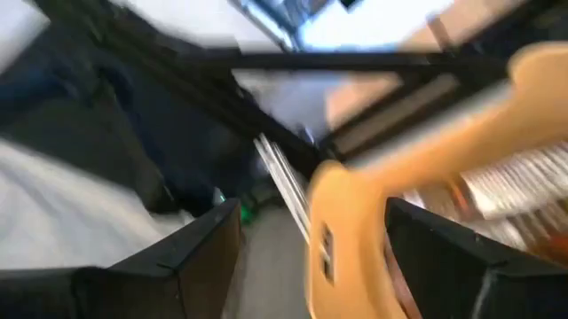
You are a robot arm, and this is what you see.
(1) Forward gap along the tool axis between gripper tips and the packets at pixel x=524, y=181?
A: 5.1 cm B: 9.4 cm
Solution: B
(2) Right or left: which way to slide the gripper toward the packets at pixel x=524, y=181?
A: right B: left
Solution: A
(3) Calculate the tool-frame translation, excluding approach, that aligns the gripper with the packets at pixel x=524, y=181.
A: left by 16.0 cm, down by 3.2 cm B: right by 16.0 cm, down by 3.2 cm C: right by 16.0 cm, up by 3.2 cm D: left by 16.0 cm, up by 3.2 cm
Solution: B
